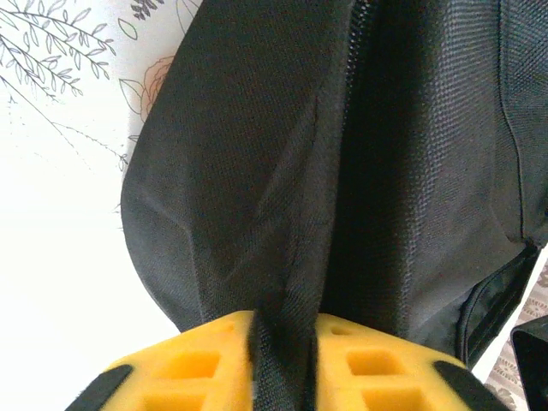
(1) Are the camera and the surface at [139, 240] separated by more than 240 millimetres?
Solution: No
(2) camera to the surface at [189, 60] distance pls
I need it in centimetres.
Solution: 13.2 centimetres, roughly.
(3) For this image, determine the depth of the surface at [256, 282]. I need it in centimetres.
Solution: It's about 9.5 centimetres away.
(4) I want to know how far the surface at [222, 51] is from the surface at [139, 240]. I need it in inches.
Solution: Close to 3.7 inches.
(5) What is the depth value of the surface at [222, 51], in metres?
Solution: 0.118 metres.
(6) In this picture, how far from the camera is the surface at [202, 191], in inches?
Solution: 4.7 inches.
